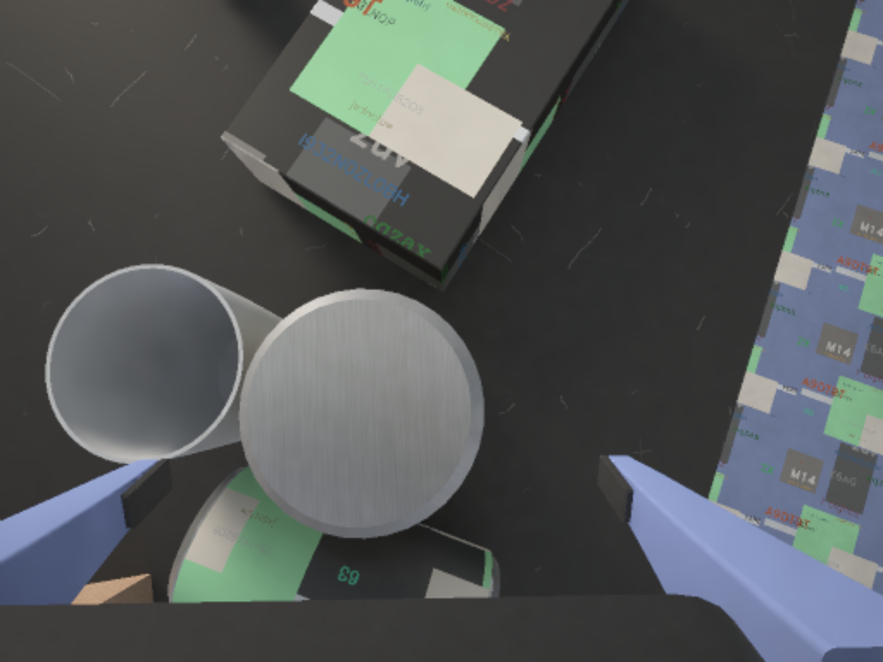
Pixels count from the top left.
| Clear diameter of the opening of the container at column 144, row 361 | 5.9 cm |
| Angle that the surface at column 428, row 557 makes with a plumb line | 32° |
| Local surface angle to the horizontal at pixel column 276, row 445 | 0° |
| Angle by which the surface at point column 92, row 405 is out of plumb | 0° |
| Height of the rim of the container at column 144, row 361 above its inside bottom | 10.0 cm |
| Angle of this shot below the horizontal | 82° |
